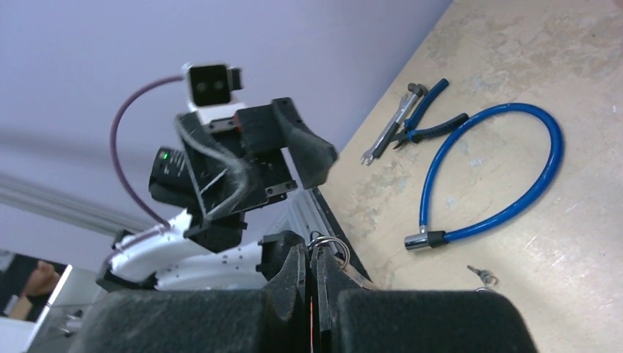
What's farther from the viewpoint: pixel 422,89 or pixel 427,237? pixel 422,89
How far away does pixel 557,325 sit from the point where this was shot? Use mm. 316
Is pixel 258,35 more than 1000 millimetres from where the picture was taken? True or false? false
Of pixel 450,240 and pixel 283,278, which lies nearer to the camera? pixel 283,278
